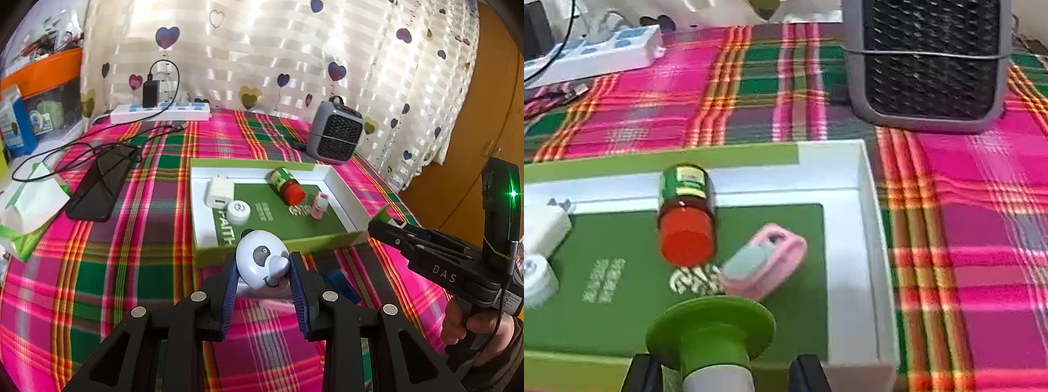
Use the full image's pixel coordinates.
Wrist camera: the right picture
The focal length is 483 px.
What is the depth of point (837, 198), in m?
0.277
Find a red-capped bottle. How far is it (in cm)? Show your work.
Pixel: (687, 212)
Edges: (656, 218), (714, 215)
Apparent size = √((714 − 656)² + (218 − 215)²) = 58 px
True size ≈ 3.0 cm
Depth = focal length × true size ÷ apparent size = 483 × 3.0 ÷ 58 = 25.0 cm
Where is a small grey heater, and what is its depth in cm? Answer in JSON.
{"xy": [928, 36], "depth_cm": 26.7}
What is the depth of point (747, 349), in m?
0.122
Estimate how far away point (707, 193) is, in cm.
26.0
